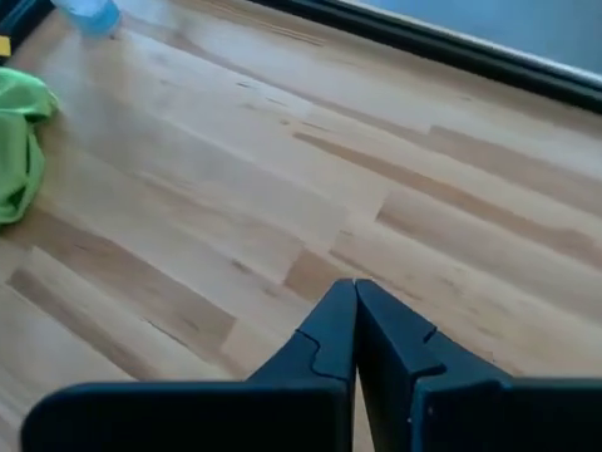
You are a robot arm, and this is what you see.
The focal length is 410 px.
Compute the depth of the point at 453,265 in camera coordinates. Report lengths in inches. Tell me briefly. 13.3 inches, roughly.
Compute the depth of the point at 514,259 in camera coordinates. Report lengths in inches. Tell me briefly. 13.0 inches, roughly.
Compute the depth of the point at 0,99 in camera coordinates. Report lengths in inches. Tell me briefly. 17.6 inches, roughly.
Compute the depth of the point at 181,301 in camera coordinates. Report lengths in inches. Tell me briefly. 14.7 inches, roughly.
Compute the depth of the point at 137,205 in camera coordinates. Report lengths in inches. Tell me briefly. 16.5 inches, roughly.
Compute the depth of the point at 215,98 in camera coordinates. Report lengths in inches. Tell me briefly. 17.6 inches, roughly.
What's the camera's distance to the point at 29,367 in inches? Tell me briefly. Looks like 14.9 inches.
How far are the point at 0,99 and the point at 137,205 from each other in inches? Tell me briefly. Around 7.7 inches, point to point.
